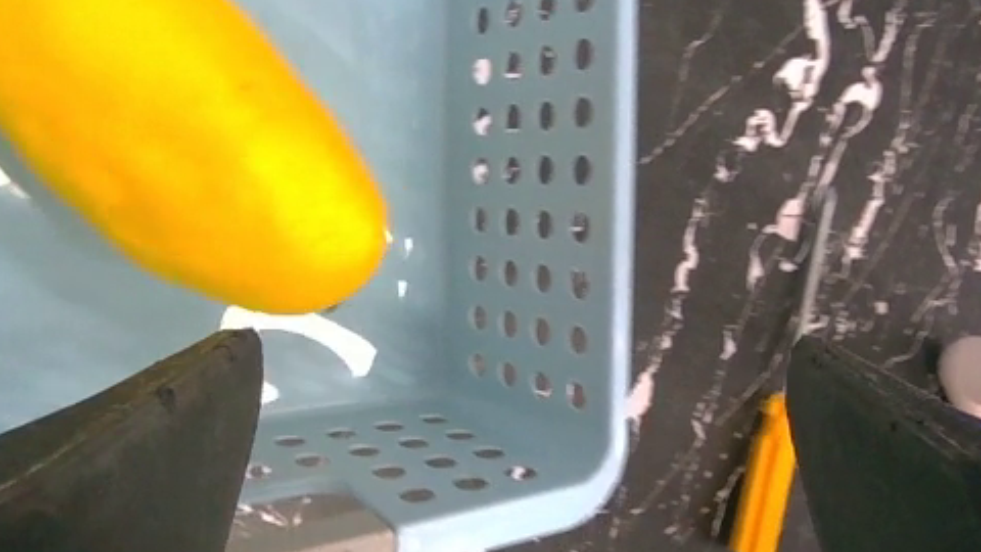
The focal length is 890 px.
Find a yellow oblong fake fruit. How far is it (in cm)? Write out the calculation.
Position in the image: (101, 54)
Edges: (55, 191), (237, 9)
Apparent span = √((237 - 55)² + (191 - 9)²) = 257 px
Real span ≈ 5.8 cm
Depth = focal length × real span / apparent span = 890 × 5.8 / 257 = 20.1 cm
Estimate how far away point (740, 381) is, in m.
0.369
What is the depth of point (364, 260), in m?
0.218
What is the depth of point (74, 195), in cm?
19.8
